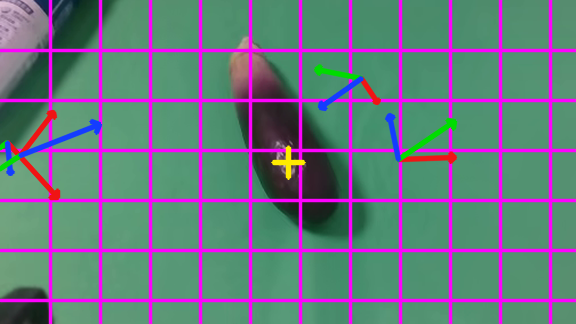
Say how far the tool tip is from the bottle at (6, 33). Roughly 404 millimetres.
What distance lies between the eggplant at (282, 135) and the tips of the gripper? Looks like 284 millimetres.
